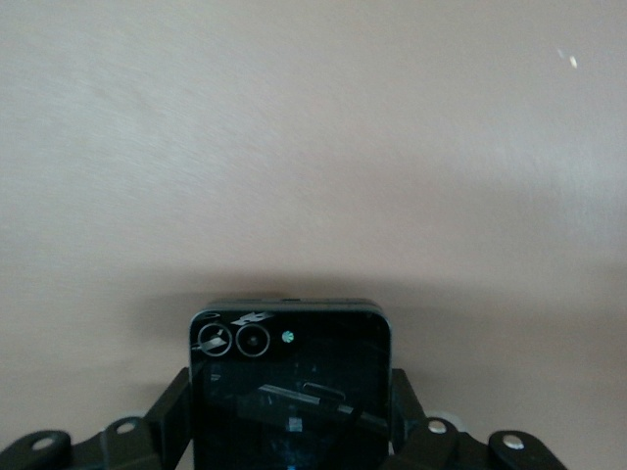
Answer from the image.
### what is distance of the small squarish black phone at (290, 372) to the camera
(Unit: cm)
13.2 centimeters

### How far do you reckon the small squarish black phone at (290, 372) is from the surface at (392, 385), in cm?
3.7 centimeters

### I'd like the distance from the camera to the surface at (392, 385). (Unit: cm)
13.7 centimeters

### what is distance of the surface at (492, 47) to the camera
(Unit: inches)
7.2 inches

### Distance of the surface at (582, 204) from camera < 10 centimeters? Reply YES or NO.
NO

